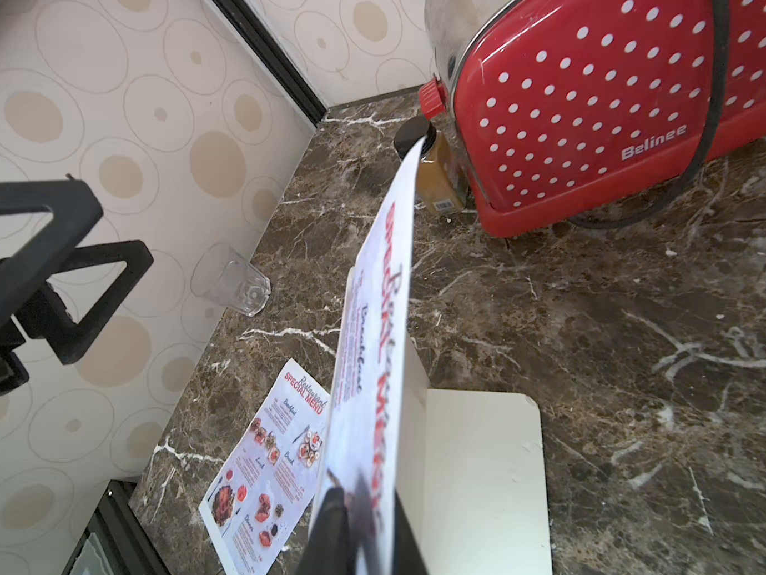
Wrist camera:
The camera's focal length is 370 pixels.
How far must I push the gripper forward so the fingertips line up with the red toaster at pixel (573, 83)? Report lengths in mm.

Approx. 222 mm.

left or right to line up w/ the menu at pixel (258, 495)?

Left for the menu at pixel (258, 495).

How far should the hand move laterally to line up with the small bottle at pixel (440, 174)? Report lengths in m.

Estimate: 0.082 m right.

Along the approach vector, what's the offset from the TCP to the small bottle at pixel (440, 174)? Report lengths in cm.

Approximately 33.7 cm.

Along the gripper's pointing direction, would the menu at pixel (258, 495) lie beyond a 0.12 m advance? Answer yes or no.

yes

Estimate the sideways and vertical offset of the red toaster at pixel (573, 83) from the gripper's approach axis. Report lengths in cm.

It's 14.3 cm right and 9.3 cm up in the gripper's frame.

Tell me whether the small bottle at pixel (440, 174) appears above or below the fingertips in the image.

The small bottle at pixel (440, 174) appears above the fingertips in the image.

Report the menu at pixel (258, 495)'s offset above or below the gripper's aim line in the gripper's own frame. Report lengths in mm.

In the gripper frame, the vertical correction needed to align with the menu at pixel (258, 495) is 296 mm down.

